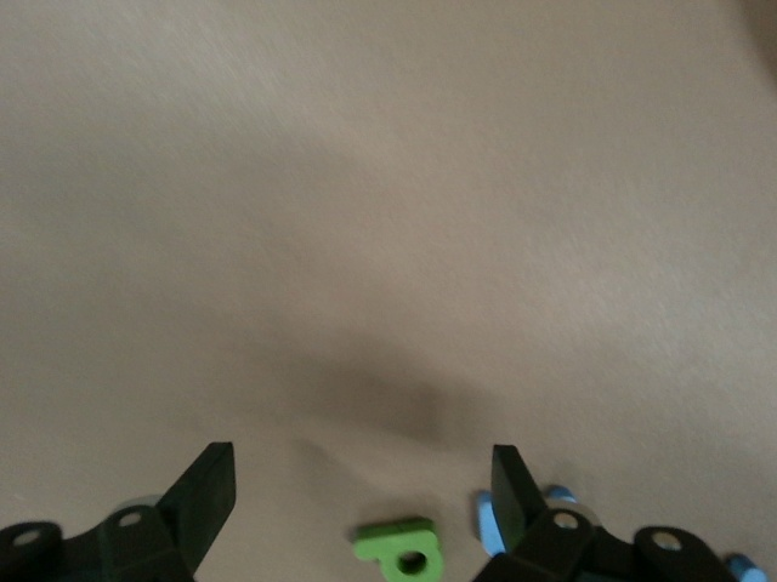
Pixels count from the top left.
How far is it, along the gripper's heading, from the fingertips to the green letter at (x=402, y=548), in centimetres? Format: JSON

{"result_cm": 1}

